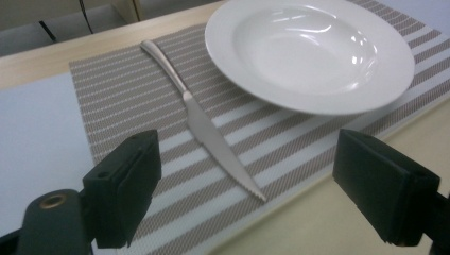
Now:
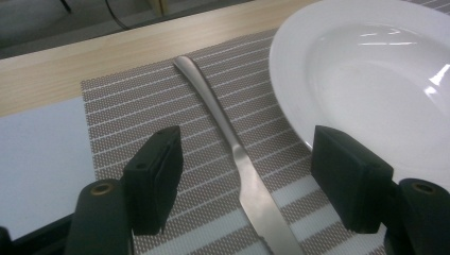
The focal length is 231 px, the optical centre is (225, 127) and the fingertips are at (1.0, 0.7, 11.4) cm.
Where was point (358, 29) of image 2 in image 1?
[269, 10]
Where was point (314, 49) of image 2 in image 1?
[239, 28]
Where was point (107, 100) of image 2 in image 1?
[90, 72]
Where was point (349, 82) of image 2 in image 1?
[268, 48]
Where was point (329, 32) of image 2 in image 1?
[249, 16]
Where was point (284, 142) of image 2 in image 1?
[223, 89]
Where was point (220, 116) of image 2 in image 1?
[175, 76]
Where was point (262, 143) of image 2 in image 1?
[206, 91]
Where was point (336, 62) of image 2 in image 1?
[258, 36]
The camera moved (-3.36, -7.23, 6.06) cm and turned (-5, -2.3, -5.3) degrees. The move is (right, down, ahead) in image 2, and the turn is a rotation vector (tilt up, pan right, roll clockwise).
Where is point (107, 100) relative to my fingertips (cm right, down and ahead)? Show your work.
Same point in image 1: (90, 72)
Lens distortion: small
With the camera's turn undone = (90, 72) rotated by (5, 2.3, 5.3) degrees = (105, 40)
Disparity in y = 40 - 100 = -60 px
Pixels from centre = 40 - 127 = -87 px
Depth = (focal length * move down - pixels from centre * move ahead) / disparity = (231 * (-7.23) - (-87) * 6.06) / (-60) = (-1670.13 - (-527.22)) / (-60) = -1142.91 / (-60) = 19.0 cm
Right of the camera = (x - centre x) * depth / focal length = (107 - 225) * 19.0 / 231 = -9.7 cm
Down from the camera = (y - centre y) * depth / focal length = (100 - 127) * 19.0 / 231 = -2.2 cm
From the fingertips = (right, down, depth) - fingertips = (-9.7, -2.2, 19.0) - (1.0, 0.7, 11.4) = (-10.7, -2.9, 7.6) cm
Would closing now pinch that exact spot? no
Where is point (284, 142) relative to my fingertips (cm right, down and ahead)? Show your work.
Same point in image 1: (223, 89)
Lens distortion: small
With the camera's turn undone = (223, 89) rotated by (5, 2.3, 5.3) degrees = (237, 68)
Disparity in y = 68 - 142 = -74 px
Pixels from centre = 68 - 127 = -59 px
Depth = (focal length * move down - pixels from centre * move ahead) / disparity = (231 * (-7.23) - (-59) * 6.06) / (-74) = (-1670.13 - (-357.54)) / (-74) = -1312.59 / (-74) = 17.7 cm
Right of the camera = (x - centre x) * depth / focal length = (284 - 225) * 17.7 / 231 = 4.5 cm
Down from the camera = (y - centre y) * depth / focal length = (142 - 127) * 17.7 / 231 = 1.1 cm
From the fingertips = (right, down, depth) - fingertips = (4.5, 1.1, 17.7) - (1.0, 0.7, 11.4) = (3.5, 0.4, 6.3) cm
Would closing now pinch that exact spot? no
